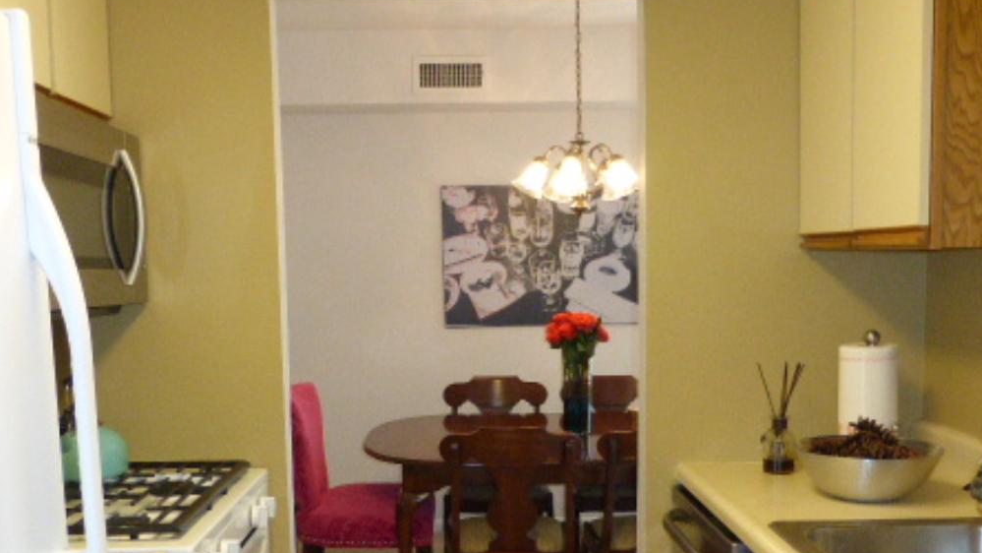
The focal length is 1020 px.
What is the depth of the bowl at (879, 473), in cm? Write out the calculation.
Endpoints: (802, 468), (940, 456)
Actual span ~ 30.4 cm
Span in pixels = sqrt((940 - 802)**2 + (468 - 456)**2) = 139 px
Depth = focal length * actual span / span in pixels = 1020 * 30.4 / 139 = 223.1 cm
